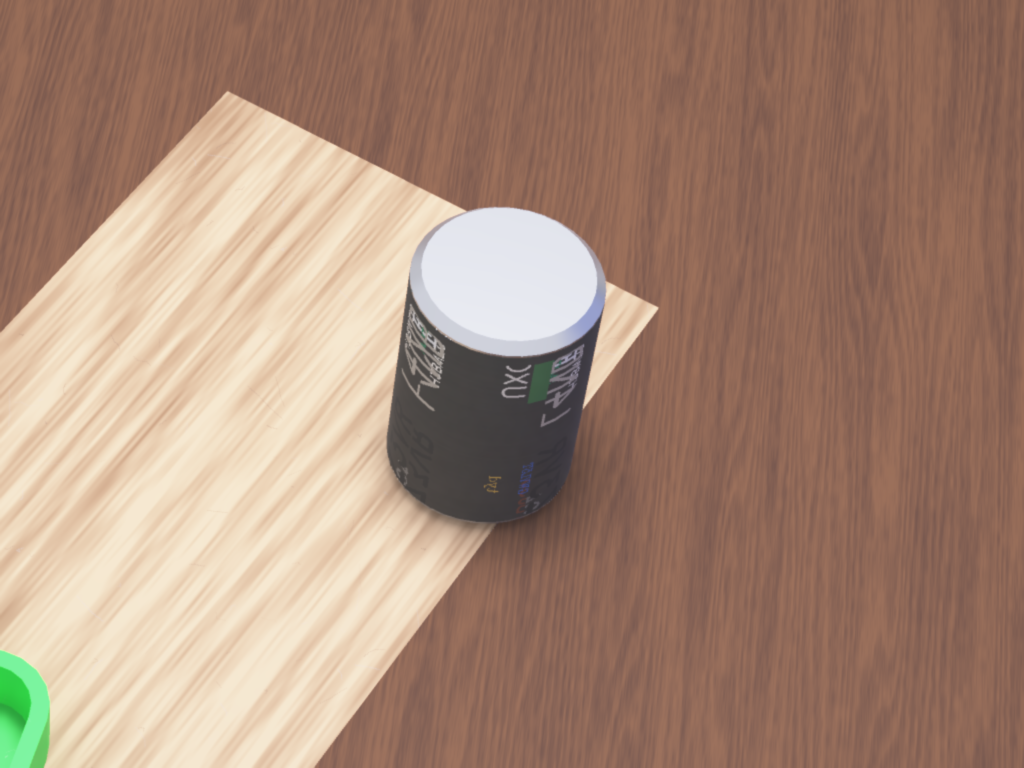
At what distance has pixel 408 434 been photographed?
125.2 cm

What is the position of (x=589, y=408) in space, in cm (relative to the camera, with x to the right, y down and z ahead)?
(3.1, 1.0, 131.8)

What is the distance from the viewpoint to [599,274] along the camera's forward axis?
3.995 ft

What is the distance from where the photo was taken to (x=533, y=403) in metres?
1.22

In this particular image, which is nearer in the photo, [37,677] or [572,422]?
[37,677]

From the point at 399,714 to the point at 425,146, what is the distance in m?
0.29

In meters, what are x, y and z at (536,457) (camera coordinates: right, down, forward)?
(0.009, 0.028, 1.244)

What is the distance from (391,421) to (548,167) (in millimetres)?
182

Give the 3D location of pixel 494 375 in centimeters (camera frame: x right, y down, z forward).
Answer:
(-0.6, -0.3, 119.9)

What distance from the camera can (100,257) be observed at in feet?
4.39

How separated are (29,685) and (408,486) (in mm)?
181

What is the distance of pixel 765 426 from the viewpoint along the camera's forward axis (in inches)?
52.06

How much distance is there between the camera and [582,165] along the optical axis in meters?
1.40

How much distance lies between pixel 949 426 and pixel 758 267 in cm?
11.0

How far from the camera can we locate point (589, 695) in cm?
122.8

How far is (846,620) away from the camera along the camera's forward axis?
1264 millimetres

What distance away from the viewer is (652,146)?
55.75 inches

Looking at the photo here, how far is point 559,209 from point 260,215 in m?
0.13

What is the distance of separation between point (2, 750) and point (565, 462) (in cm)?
24.7
